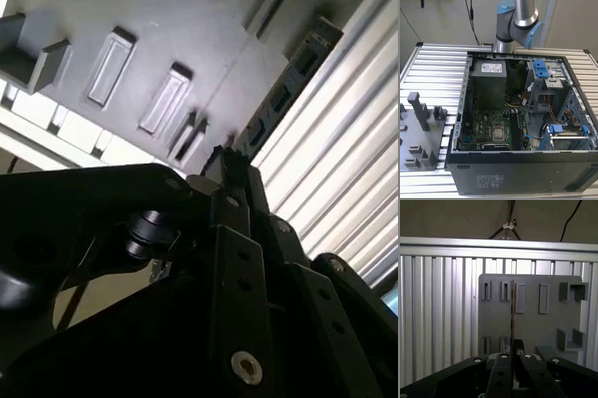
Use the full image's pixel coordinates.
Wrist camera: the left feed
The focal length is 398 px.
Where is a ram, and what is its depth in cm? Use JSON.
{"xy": [291, 84], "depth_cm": 15.9}
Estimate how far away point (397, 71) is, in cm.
29.9
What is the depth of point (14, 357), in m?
0.062
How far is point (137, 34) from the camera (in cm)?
28.1
